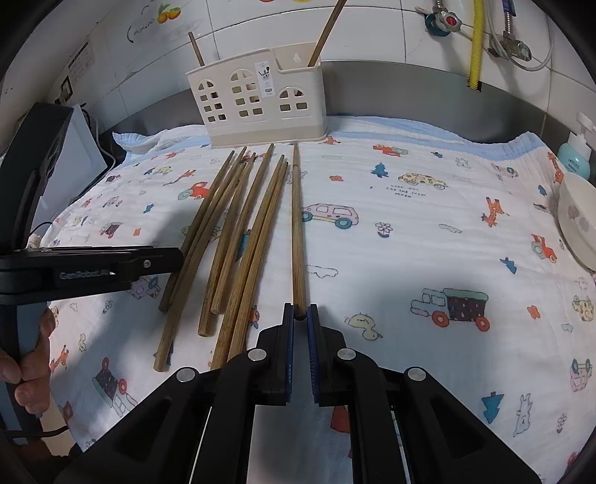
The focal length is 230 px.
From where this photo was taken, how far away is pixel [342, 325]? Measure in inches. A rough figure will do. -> Around 5 inches.
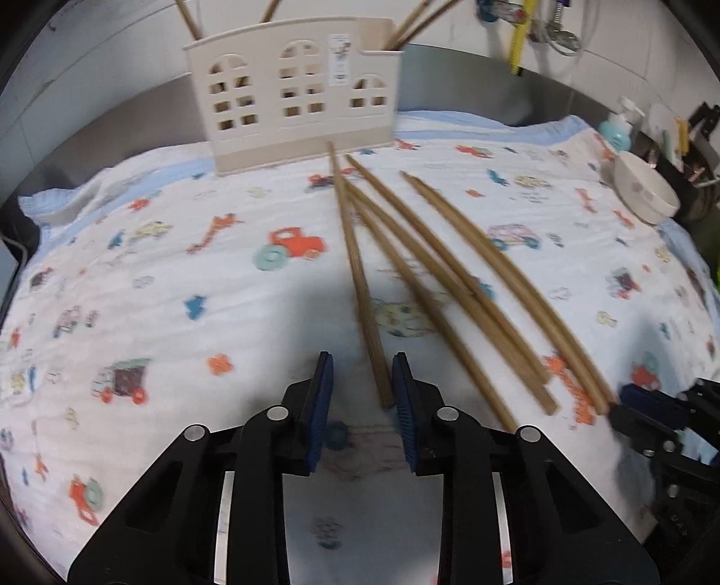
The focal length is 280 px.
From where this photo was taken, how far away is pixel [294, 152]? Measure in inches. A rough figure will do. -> Around 9 inches.
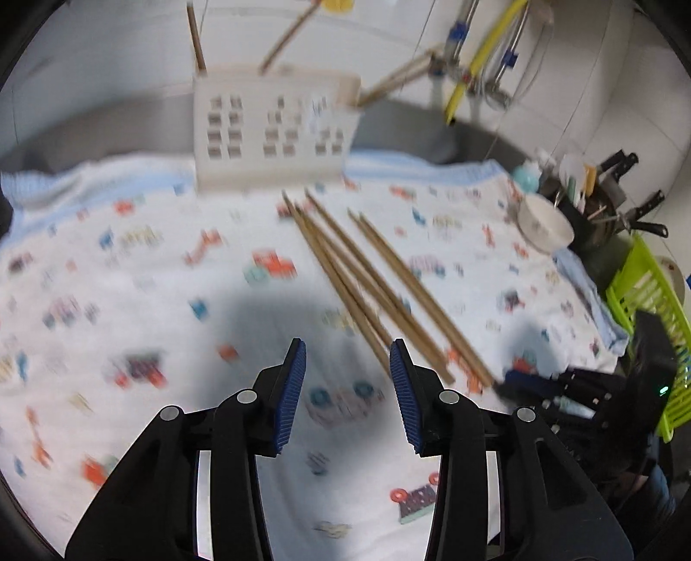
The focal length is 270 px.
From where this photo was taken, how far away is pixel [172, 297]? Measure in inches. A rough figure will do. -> Around 7 inches.
